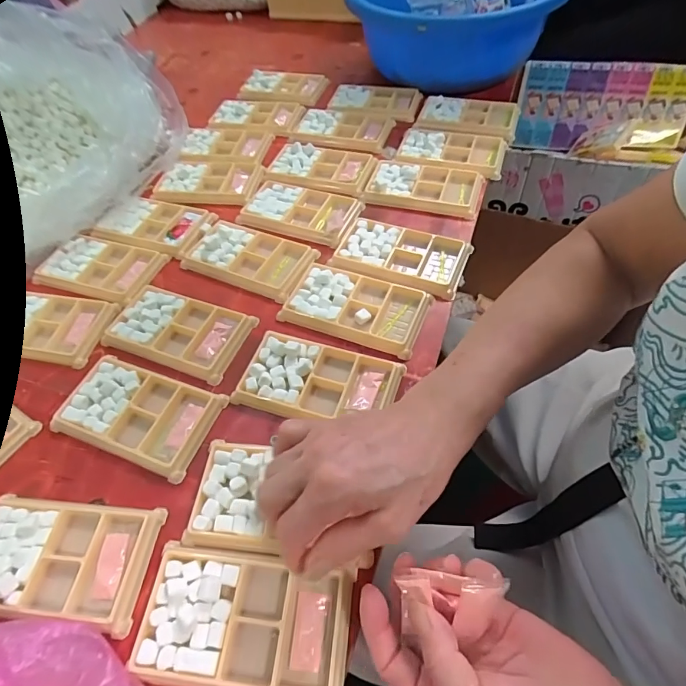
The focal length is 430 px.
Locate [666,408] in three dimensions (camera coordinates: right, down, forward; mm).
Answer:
(172, 35, 227)

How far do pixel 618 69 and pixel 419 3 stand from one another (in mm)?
599

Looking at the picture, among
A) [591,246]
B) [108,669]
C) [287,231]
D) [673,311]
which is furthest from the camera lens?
[287,231]

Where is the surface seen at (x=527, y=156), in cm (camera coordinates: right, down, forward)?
(32.1, -32.4, 74.2)

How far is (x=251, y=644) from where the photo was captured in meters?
0.272

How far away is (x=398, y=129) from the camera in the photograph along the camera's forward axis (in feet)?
1.976

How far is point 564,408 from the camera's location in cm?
44.4

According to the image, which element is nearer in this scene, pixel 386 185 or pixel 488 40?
pixel 386 185

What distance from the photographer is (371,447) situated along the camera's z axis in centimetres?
24.1

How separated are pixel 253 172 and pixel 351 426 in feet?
1.429

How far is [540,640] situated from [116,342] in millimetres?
410

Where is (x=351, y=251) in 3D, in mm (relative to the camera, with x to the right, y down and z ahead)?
(9, -98, 458)

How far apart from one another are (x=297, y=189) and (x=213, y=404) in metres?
0.296

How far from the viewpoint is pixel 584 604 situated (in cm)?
32.9

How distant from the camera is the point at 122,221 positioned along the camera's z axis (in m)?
0.520

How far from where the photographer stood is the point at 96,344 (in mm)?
425

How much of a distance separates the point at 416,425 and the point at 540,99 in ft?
3.282

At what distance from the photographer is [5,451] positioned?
364 millimetres

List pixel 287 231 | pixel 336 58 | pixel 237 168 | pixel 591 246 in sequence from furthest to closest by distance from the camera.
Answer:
pixel 336 58 → pixel 237 168 → pixel 287 231 → pixel 591 246

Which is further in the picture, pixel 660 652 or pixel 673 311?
pixel 660 652

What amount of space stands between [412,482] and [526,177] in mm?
726

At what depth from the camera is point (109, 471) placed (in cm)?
35.1
